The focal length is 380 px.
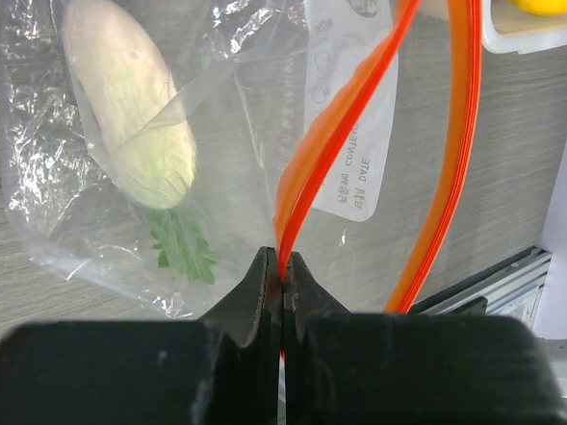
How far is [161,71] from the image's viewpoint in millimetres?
263

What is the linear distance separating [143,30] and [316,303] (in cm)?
24.3

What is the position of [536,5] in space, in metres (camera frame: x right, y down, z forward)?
(0.220, -0.181, 0.321)

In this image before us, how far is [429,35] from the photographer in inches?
15.24

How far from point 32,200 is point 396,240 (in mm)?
382

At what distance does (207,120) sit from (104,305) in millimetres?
172

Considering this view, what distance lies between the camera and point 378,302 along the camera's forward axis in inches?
19.52

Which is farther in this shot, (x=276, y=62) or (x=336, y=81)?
(x=336, y=81)

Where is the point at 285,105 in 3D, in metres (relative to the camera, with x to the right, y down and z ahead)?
(0.002, -0.094, 0.332)

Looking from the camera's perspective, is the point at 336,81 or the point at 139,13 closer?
the point at 139,13

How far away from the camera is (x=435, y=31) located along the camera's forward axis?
1.277 feet

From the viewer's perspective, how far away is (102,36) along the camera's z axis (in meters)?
0.24

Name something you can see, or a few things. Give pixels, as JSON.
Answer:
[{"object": "zipper", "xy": [335, 142]}]

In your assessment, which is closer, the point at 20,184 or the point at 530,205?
the point at 20,184

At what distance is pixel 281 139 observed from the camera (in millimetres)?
341

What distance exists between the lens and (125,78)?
9.77 inches

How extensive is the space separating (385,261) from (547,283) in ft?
1.63

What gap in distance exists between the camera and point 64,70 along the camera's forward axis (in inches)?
9.58
